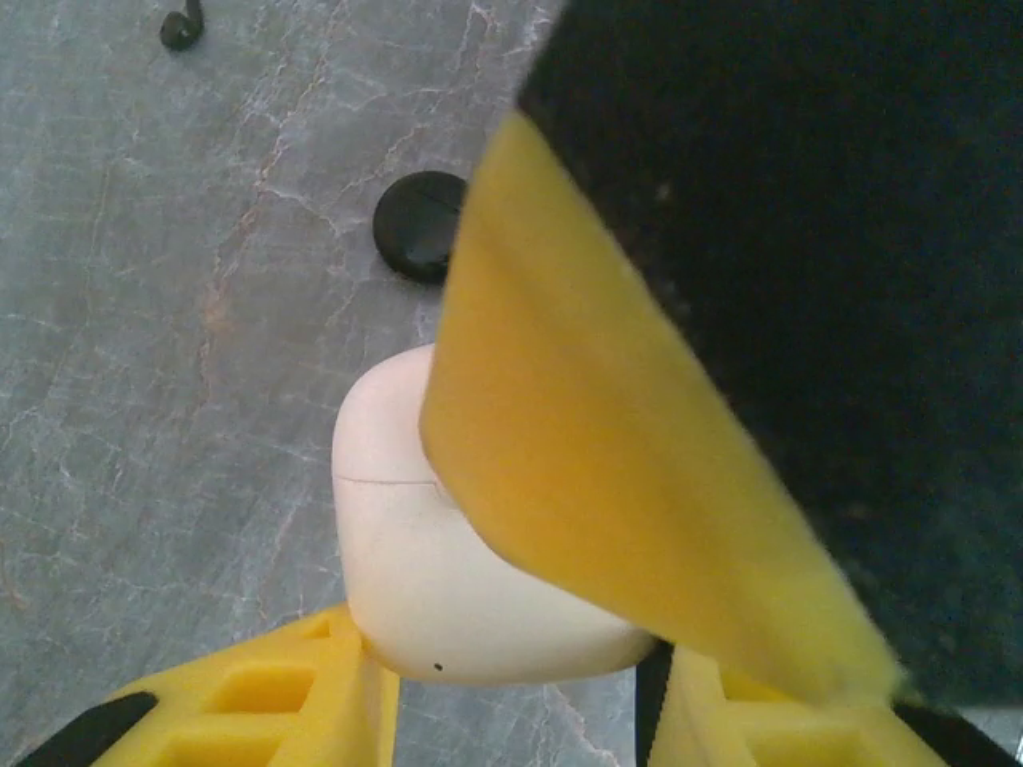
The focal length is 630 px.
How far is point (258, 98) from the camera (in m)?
0.29
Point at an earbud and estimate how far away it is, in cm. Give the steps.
Pixel: (183, 27)
Endpoints: (162, 25), (203, 25)
Apparent span = 203 - 162 = 41 px
Physical span ≈ 1.7 cm
Distance = focal length * physical span / apparent span = 630 * 1.7 / 41 = 26.1 cm
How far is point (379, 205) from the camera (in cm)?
25.8
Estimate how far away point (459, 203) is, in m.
0.26
